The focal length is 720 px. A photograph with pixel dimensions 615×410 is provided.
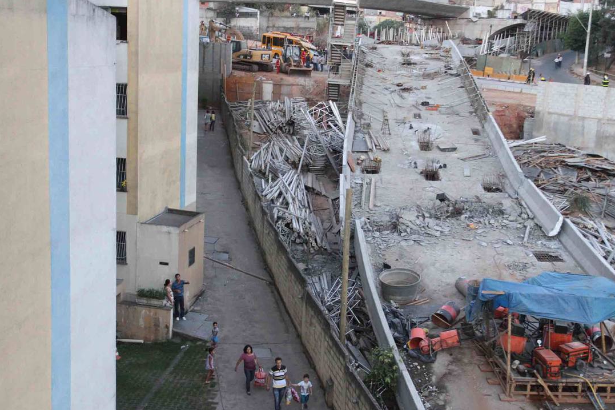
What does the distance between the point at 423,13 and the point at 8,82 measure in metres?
58.9

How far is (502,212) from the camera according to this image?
2338 centimetres

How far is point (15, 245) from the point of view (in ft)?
25.4

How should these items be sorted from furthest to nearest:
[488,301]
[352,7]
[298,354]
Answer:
[352,7]
[298,354]
[488,301]

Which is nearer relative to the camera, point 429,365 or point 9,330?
point 9,330

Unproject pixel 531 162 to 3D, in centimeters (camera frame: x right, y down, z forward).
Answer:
(922, -176, 2998)

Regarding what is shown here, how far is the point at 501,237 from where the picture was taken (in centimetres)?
2169

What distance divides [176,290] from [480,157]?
14.1 meters

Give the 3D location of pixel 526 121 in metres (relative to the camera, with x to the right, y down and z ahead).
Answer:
(10.69, -4.07, 35.51)

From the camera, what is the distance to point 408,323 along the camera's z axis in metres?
16.4

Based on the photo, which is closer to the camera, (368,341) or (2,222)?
(2,222)

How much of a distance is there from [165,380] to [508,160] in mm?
15800

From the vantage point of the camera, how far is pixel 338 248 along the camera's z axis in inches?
872

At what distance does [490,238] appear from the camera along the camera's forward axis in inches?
849

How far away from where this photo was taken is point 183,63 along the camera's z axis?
20.7m

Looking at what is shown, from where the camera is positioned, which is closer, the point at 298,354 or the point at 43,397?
the point at 43,397

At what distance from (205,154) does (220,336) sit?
15555 millimetres

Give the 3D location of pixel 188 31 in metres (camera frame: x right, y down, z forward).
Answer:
(-3.44, -5.01, 20.55)

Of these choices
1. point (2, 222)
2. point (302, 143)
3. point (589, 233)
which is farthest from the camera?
point (302, 143)

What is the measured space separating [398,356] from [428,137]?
53.3 feet

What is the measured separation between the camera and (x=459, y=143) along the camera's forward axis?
2953 centimetres

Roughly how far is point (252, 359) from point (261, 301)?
201 inches

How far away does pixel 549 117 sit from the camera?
34222mm
